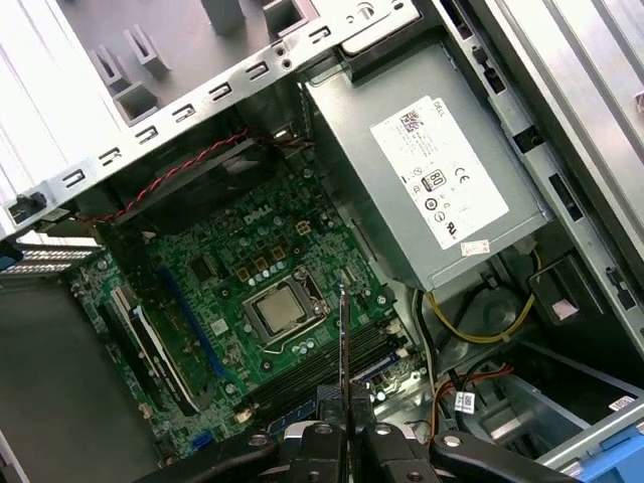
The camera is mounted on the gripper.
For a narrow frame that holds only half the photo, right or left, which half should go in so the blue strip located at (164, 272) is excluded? Right
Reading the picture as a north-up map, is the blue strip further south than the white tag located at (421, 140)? Yes
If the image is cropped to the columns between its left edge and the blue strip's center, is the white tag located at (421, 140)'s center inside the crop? No
